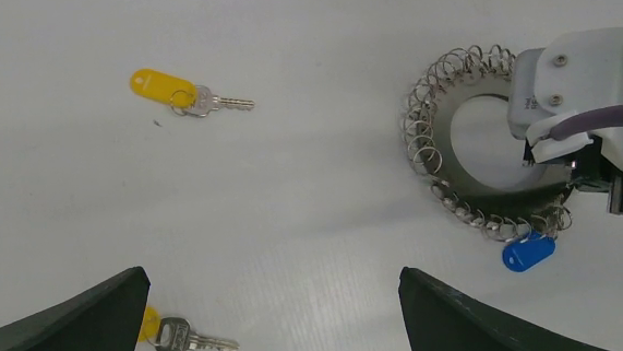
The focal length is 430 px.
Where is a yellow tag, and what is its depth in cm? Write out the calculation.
Location: (160, 88)
Opposite edges: (131, 78), (194, 98)
Size in pixels = sqrt((194 - 131)**2 + (98 - 78)**2) = 66 px
Actual size ~ 4.9 cm
Depth = focal length * actual size / size in pixels = 430 * 4.9 / 66 = 31.9 cm
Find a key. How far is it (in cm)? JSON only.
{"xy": [178, 339], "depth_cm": 27.2}
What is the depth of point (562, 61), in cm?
20.0
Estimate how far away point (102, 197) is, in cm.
28.9
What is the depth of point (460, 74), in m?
0.358
